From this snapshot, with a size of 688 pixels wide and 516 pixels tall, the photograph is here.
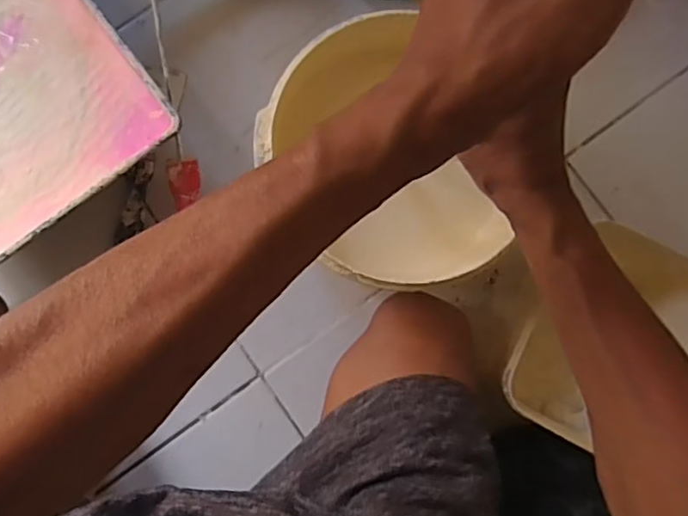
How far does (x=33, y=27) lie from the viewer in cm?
53.0

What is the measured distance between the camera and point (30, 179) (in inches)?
19.96

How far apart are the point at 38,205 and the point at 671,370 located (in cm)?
49.6

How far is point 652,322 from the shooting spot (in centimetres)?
30.9

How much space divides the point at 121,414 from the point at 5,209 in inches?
16.37

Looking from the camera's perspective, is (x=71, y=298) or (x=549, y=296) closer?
(x=71, y=298)

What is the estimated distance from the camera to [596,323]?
30.7 cm

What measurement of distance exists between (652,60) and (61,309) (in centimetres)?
69.8

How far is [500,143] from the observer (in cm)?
32.3

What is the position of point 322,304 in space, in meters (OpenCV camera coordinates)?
(-0.027, 0.048, 0.640)

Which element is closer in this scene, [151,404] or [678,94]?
[151,404]

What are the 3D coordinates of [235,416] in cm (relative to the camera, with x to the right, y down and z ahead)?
(-12.0, 16.7, 62.1)

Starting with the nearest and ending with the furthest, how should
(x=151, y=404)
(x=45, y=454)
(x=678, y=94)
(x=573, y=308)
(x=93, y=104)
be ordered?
1. (x=45, y=454)
2. (x=151, y=404)
3. (x=573, y=308)
4. (x=93, y=104)
5. (x=678, y=94)

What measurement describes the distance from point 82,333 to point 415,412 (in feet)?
1.183

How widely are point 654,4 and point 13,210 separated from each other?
0.724m

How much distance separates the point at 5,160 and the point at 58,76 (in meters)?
0.101

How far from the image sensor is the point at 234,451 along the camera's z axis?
0.619 metres

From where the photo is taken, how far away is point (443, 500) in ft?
1.481

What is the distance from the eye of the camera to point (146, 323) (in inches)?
6.74

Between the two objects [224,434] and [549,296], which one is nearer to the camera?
[549,296]

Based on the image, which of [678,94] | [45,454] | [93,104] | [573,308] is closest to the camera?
[45,454]

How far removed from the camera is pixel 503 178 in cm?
33.0

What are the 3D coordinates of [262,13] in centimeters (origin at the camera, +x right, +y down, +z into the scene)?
(-9.5, -28.6, 63.0)
